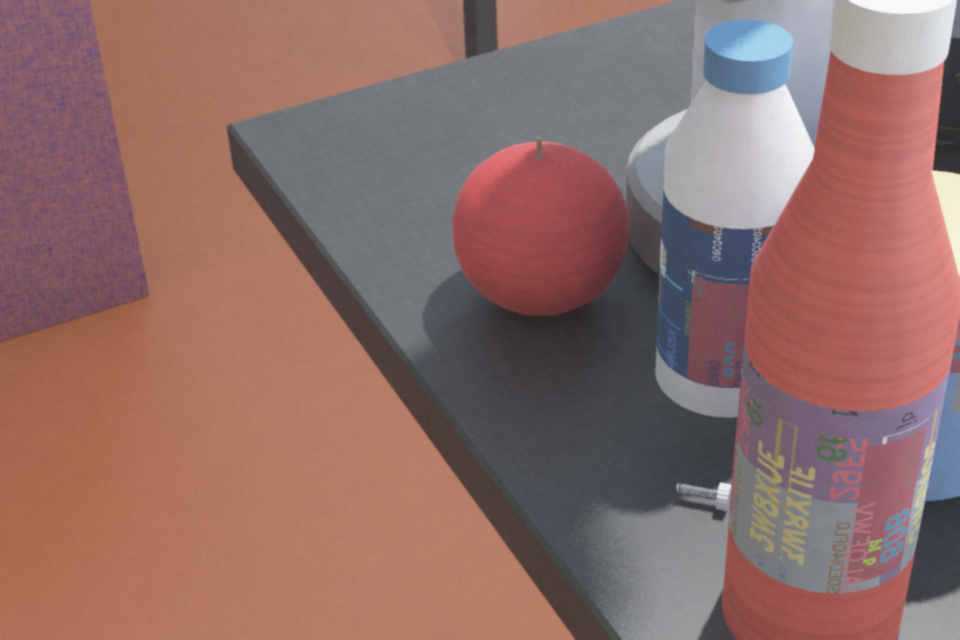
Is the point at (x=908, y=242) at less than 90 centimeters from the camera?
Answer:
Yes.
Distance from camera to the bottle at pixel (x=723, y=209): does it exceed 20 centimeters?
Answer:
Yes.
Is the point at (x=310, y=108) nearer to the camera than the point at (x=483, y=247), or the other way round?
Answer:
The point at (x=483, y=247) is closest.
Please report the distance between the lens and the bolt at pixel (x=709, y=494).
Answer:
It's roughly 57.8 centimeters from the lens.
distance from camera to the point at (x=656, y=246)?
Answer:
68.2 centimeters.
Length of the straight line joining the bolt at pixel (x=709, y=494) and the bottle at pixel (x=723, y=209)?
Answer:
The distance is about 10.4 centimeters.
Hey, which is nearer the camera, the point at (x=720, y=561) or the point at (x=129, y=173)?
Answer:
The closer one is the point at (x=720, y=561).
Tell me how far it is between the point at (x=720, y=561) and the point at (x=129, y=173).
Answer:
Close to 185.2 centimeters.
